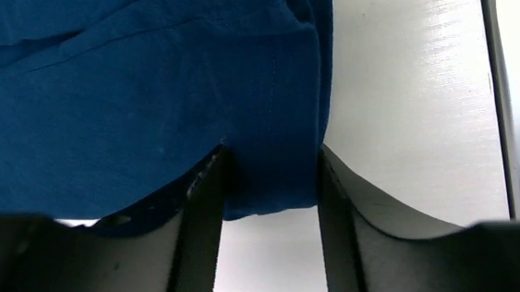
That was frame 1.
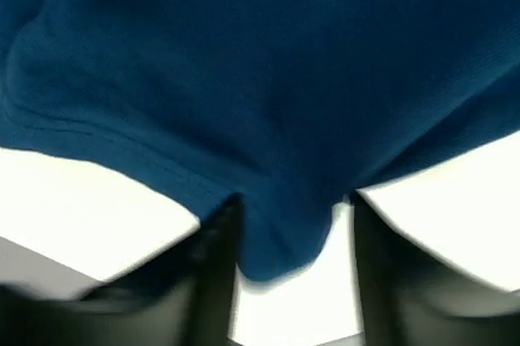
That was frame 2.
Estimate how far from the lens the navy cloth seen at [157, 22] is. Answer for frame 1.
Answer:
Roughly 13.9 centimeters.
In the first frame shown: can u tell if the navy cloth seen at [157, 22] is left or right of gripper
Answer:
Left, that's it.
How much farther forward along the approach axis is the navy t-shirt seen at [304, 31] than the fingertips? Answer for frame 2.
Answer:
1.4 centimeters more.
